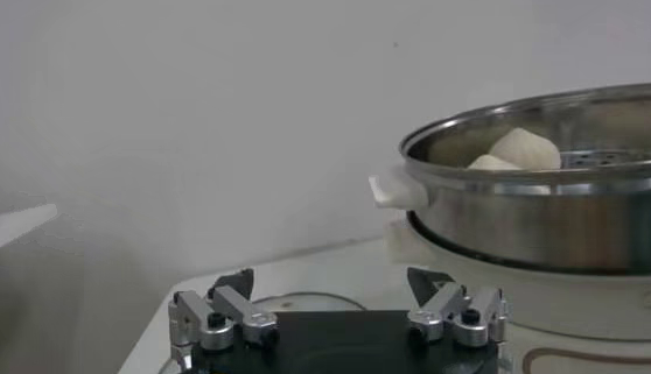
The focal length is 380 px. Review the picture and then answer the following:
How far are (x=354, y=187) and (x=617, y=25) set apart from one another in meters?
0.498

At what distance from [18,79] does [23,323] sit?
47.7 centimetres

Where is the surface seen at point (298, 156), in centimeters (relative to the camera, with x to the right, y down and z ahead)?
(-4.8, -5.3, 66.4)

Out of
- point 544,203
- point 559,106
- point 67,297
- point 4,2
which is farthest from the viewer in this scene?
point 67,297

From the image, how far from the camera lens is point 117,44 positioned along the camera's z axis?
0.595 meters

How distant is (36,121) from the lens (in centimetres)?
62.2

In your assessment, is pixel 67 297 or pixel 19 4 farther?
pixel 67 297

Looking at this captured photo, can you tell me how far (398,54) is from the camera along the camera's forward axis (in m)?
0.622

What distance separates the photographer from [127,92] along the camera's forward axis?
617 mm

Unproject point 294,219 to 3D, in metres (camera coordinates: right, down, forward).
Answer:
(-0.057, 0.059, 0.697)

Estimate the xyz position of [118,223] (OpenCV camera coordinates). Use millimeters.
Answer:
(-378, 66, 683)

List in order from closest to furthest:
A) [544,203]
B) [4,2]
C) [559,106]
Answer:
[544,203]
[559,106]
[4,2]

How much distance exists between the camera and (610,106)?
437 millimetres

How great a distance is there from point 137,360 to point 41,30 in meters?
0.525

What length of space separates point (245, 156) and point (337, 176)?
0.164 m

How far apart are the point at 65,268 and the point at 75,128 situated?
0.897 feet

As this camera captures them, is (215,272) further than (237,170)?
Yes

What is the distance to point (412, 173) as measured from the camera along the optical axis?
0.344 metres

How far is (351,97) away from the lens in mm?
639

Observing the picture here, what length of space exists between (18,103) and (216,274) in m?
0.442

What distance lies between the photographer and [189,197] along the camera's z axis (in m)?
0.675

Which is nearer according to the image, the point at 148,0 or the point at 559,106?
the point at 559,106

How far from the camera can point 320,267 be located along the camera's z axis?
0.647 metres
